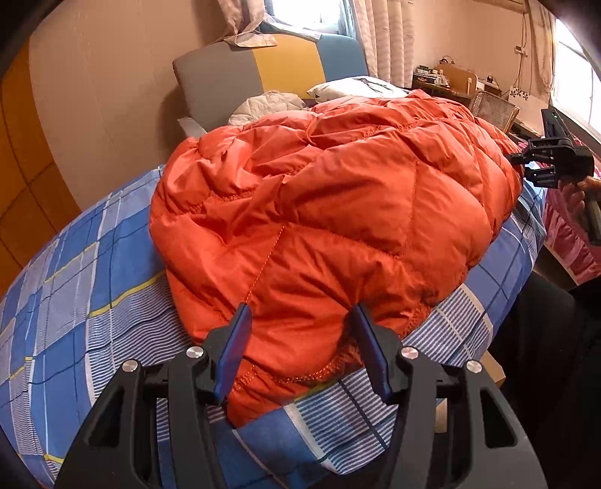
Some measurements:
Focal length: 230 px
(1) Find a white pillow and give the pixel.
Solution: (360, 87)
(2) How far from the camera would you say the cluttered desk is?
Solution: Roughly 53.9in.
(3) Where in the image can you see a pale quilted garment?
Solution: (271, 107)
